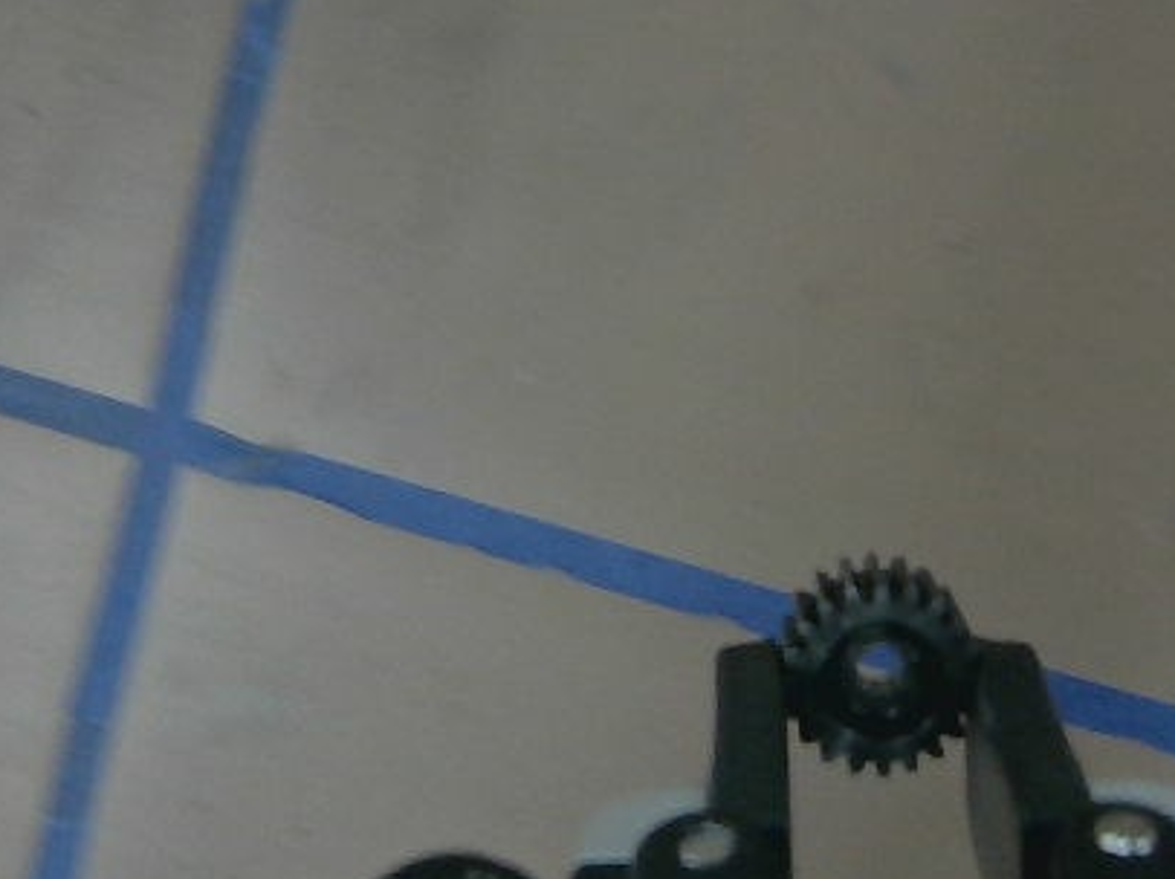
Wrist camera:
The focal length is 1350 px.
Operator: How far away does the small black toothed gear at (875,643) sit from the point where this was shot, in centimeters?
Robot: 15.4 centimeters
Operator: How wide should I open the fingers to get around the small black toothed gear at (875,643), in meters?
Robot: 0.022 meters
